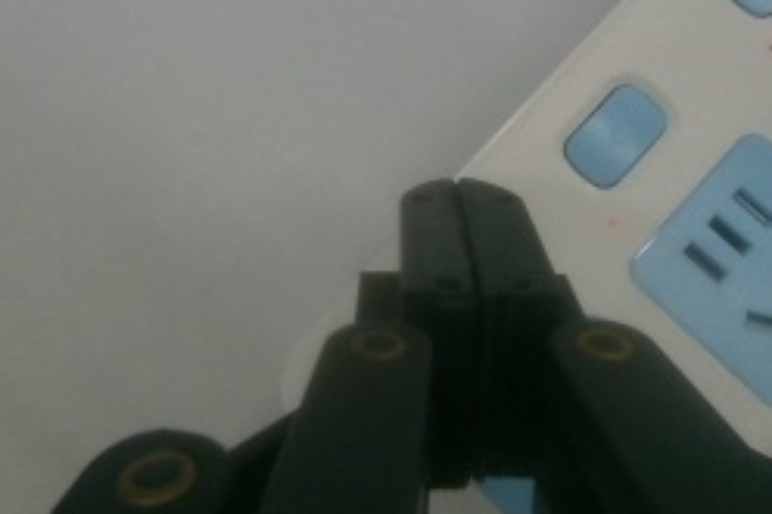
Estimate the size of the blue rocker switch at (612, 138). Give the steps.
True size ≈ 1.8 cm
Edges: (582, 172), (651, 96)
Size in the image = √((651 - 582)² + (172 - 96)²) = 103 px
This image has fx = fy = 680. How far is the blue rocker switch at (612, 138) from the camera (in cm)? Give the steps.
Depth = focal length · true size / size in the image = 680 · 1.8 / 103 = 11.9 cm
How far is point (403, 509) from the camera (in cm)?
5.0
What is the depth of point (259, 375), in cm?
14.4
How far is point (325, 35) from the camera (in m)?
0.154
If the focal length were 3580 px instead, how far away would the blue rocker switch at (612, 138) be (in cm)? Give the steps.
Depth = focal length · true size / size in the image = 3580 · 1.8 / 103 = 62.6 cm
